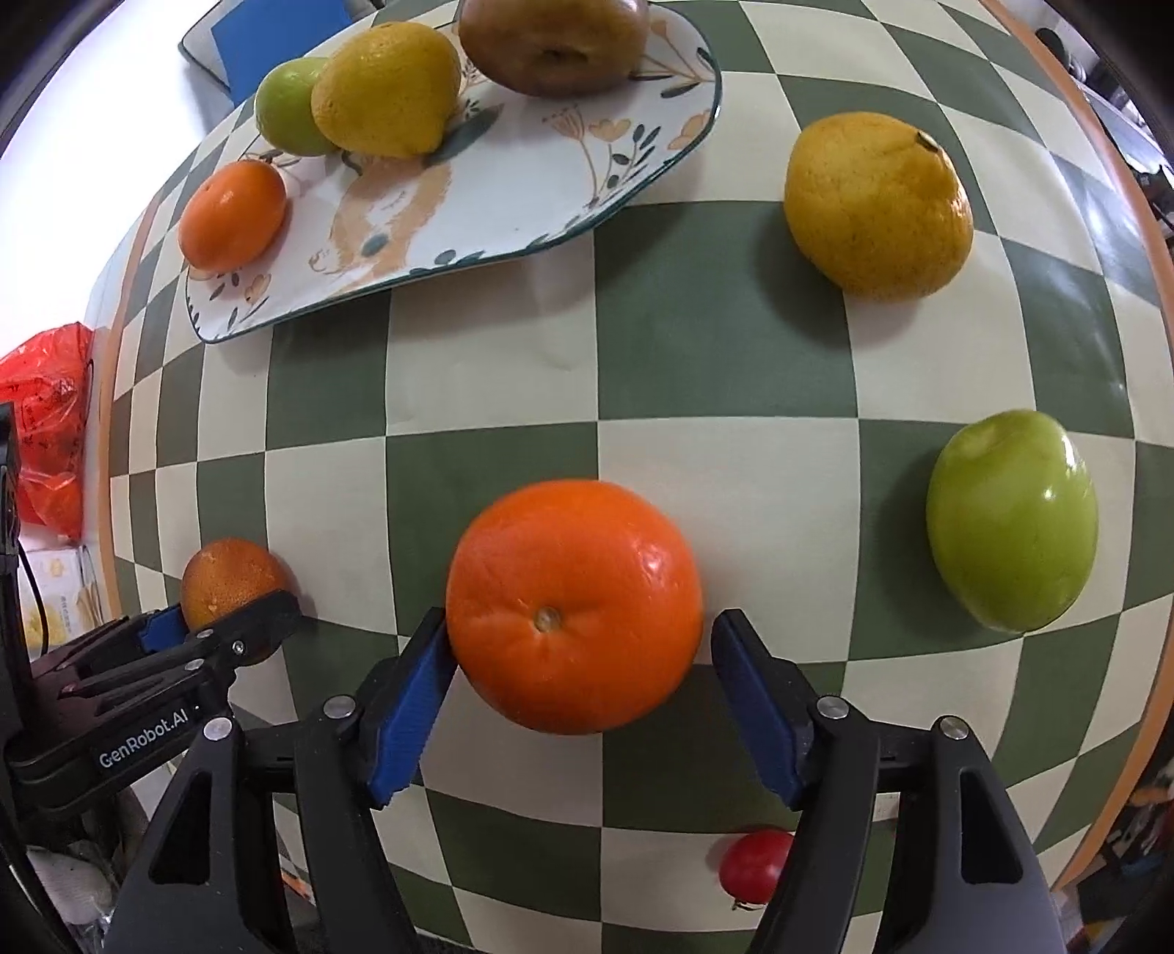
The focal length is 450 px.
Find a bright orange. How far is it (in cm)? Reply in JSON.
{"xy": [574, 607], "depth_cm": 8.8}
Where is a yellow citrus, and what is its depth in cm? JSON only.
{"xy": [877, 205], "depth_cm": 7.0}
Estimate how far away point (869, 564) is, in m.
0.116
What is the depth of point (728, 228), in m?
0.121
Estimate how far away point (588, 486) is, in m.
0.102
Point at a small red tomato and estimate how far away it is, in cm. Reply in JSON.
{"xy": [756, 859], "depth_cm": 11.0}
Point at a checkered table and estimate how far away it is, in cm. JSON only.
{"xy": [720, 315], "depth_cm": 12.4}
